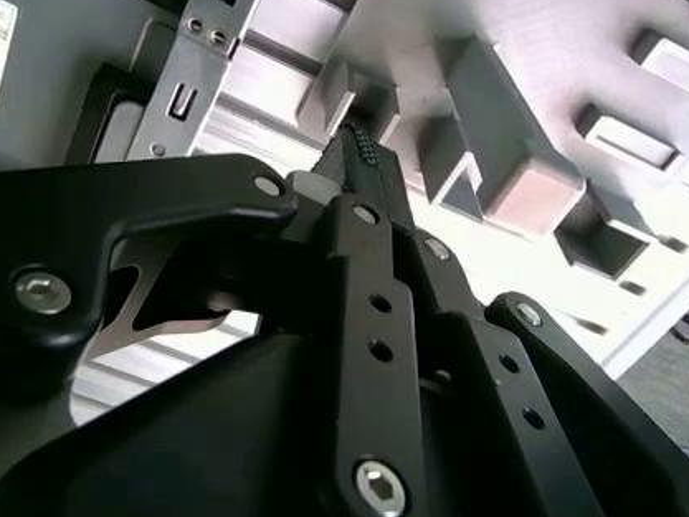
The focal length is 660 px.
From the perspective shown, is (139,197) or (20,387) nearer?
(20,387)

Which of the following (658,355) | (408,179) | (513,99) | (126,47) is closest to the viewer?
(126,47)

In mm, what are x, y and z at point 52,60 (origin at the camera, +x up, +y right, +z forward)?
(59, -87, 187)

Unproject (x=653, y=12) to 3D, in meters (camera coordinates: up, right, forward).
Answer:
(0.126, 0.158, 0.332)

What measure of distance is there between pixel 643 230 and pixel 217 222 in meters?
0.326

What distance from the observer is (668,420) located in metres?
1.815

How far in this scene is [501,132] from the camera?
0.258m

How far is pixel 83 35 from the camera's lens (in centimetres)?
18.3

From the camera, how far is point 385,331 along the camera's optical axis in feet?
0.303

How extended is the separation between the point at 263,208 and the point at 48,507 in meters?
0.061

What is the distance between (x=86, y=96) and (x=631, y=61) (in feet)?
0.937

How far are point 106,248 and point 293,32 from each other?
282mm

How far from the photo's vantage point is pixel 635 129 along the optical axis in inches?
14.26

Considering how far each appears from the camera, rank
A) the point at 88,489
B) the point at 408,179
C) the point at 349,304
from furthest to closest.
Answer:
the point at 408,179
the point at 349,304
the point at 88,489

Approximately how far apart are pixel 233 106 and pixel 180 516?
1.063 ft

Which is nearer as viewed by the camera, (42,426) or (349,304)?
(42,426)

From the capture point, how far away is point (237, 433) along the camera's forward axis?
0.075 metres

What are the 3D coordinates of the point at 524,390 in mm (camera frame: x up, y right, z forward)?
(-18, 25, 95)

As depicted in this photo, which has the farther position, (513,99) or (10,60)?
(513,99)

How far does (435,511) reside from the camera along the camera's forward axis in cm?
7.8

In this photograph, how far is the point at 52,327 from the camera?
2.79 inches

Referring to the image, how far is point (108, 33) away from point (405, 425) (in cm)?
15.5

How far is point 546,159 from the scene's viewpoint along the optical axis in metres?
0.229
